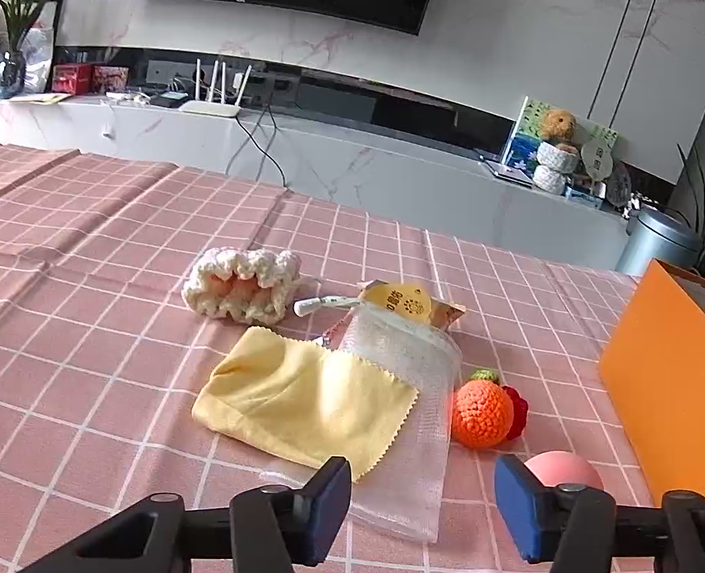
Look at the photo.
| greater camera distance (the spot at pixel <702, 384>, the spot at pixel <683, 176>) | the spot at pixel <683, 176> |
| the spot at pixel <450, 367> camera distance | 12 inches |
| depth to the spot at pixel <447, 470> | 11 inches |
